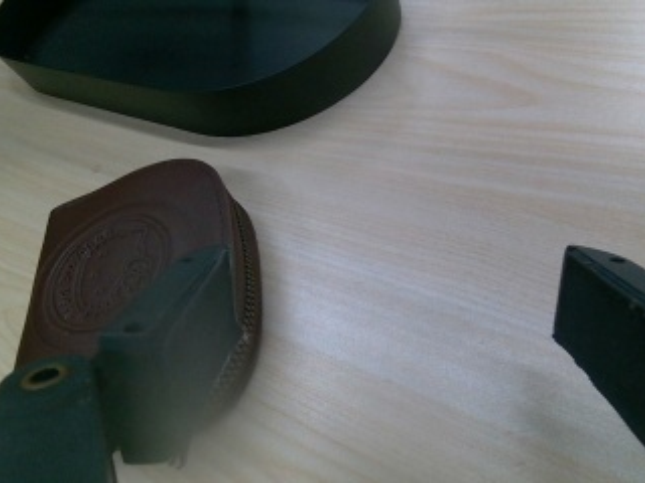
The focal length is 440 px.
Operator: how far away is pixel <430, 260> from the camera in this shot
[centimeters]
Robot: ~15.7 cm
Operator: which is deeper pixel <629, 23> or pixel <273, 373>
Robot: pixel <629, 23>
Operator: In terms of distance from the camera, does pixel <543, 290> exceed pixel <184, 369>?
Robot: yep
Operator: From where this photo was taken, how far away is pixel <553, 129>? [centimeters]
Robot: ~16.9 cm
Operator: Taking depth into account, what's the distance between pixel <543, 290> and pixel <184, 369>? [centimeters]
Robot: ~11.6 cm
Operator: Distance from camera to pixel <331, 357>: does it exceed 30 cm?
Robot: nope
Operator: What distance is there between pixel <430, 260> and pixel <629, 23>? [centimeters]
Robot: ~14.7 cm
